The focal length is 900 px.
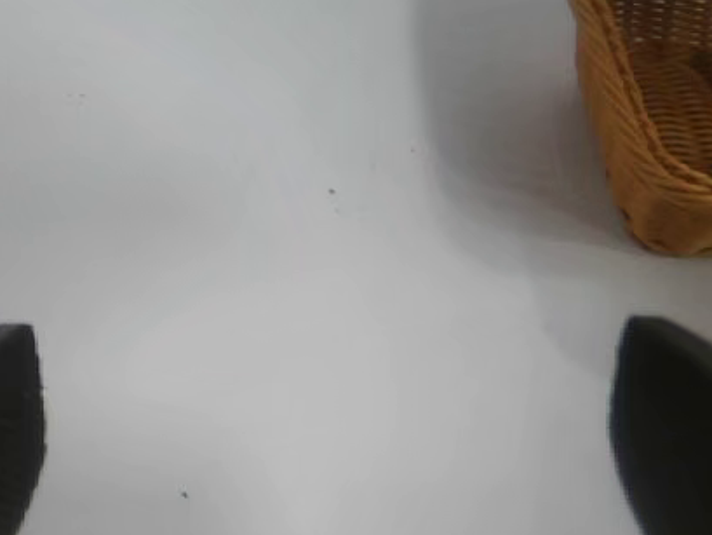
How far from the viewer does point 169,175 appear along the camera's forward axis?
0.459 meters

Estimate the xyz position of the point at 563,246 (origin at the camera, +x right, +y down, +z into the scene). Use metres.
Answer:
(0.104, -0.011, 0.455)

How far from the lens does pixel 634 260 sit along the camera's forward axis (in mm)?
454

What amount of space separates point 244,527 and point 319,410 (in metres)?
0.058

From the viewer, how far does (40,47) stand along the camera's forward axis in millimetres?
500

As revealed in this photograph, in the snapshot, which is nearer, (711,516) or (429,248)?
(711,516)

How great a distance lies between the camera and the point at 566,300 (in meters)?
0.439

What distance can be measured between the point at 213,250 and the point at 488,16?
23.6 cm

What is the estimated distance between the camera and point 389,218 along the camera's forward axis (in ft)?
1.495

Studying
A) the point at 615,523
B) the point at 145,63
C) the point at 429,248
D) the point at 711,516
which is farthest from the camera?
the point at 145,63

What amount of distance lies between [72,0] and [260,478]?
312 mm

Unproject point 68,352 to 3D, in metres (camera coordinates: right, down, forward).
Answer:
(-0.127, 0.038, 0.402)

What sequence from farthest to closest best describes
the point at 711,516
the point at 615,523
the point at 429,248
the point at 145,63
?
the point at 145,63 → the point at 429,248 → the point at 615,523 → the point at 711,516

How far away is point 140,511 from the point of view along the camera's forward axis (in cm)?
36.8

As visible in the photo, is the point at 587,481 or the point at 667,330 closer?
the point at 667,330

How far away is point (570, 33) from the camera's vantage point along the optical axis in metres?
0.542

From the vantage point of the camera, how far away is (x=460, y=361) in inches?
16.37

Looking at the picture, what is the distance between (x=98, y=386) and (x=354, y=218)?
147 mm

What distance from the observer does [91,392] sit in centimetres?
39.2

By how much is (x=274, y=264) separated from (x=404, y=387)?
0.087 m

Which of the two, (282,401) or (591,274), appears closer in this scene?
(282,401)

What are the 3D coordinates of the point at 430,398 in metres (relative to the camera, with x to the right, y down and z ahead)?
(0.033, 0.057, 0.405)

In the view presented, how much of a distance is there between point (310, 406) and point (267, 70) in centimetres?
20.6
